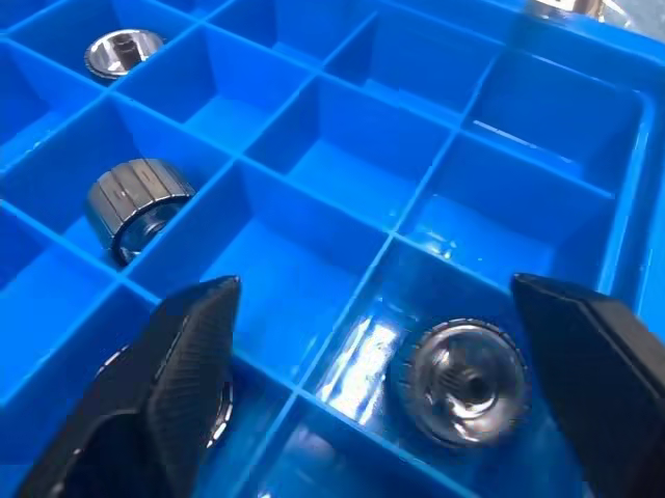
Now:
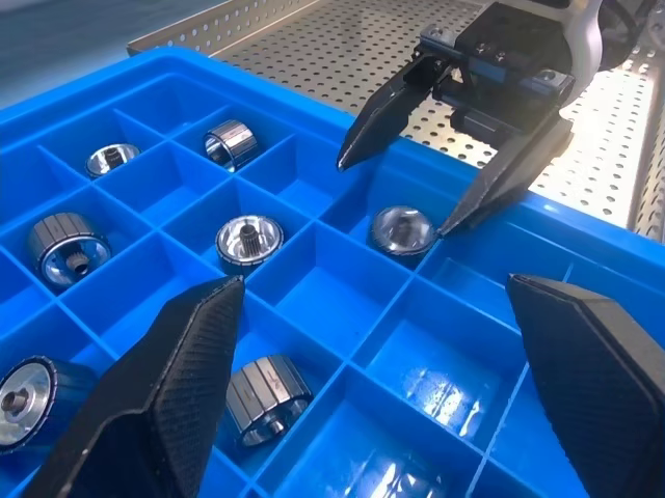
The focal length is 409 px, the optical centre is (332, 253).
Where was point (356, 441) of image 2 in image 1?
[265, 258]
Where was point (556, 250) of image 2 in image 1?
[481, 39]
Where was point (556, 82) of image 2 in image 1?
out of view
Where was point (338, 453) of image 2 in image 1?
[244, 271]
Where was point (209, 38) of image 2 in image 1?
out of view
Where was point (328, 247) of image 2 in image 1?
[226, 59]
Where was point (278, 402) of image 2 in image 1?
[156, 201]
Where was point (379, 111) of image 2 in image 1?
out of view
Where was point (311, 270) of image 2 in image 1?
[213, 97]
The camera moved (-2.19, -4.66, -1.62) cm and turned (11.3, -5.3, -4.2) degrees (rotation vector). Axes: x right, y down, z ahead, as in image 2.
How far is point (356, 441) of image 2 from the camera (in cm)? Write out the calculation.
Match in image 1: (265, 258)
Lens distortion: small
Without the rotation = (265, 258) rotated by (-11.3, 5.3, 4.2) degrees = (299, 336)
Parallax in y = 336 − 441 = -105 px
Pixels from centre = 336 − 253 = 83 px
Depth = (focal length × move down − pixels from centre × move ahead) / parallax = (409 × (-4.66) − 83 × (-1.62)) / (-105) = (-1905.94 − (-134.46)) / (-105) = -1771.48 / (-105) = 16.9 cm
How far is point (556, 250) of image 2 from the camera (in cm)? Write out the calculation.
Match in image 1: (481, 39)
Lens distortion: small
Without the rotation = (481, 39) rotated by (-11.3, 5.3, 4.2) degrees = (524, 139)
Parallax in y = 139 − 250 = -111 px
Pixels from centre = 139 − 253 = -114 px
Depth = (focal length × move down − pixels from centre × move ahead) / parallax = (409 × (-4.66) − (-114) × (-1.62)) / (-111) = (-1905.94 − 184.68) / (-111) = -2090.62 / (-111) = 18.8 cm
